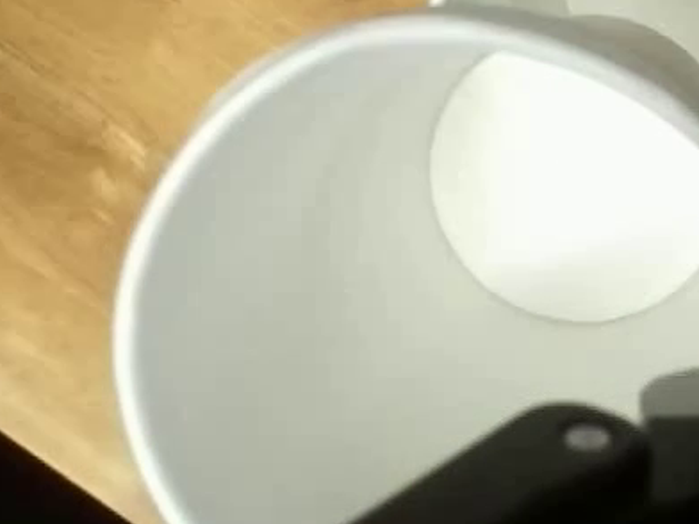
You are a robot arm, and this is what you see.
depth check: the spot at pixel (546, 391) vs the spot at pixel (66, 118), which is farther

The spot at pixel (66, 118) sits farther back.

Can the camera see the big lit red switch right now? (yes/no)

no

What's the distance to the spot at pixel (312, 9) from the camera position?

Roughly 0.421m.

